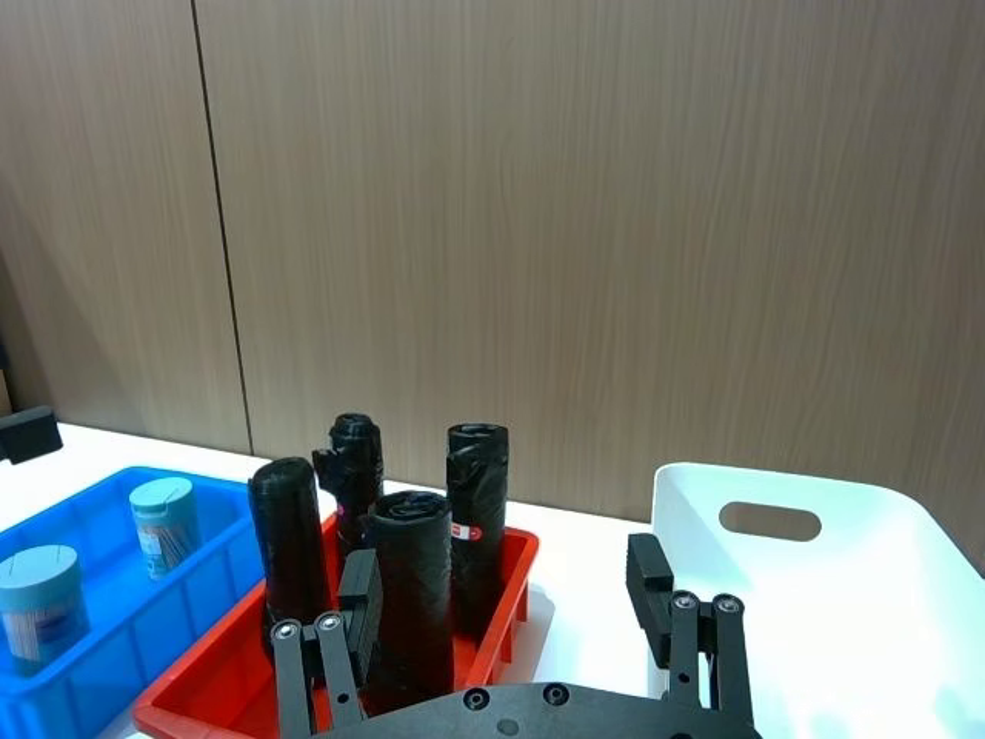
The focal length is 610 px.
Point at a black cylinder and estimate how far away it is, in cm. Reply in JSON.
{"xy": [477, 445], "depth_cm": 42.6}
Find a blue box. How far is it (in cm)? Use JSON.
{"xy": [145, 619], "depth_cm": 40.1}
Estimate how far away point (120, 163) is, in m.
0.675
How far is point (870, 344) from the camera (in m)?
0.514
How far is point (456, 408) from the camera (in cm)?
65.1
